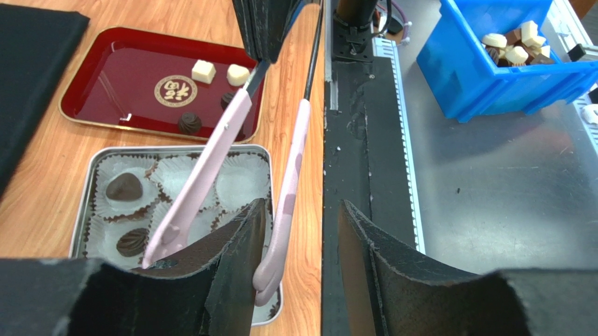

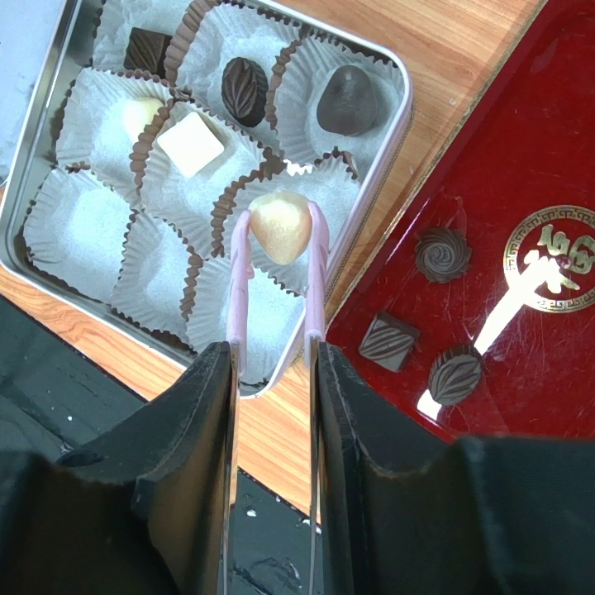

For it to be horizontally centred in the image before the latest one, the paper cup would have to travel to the right.
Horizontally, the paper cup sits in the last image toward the left.
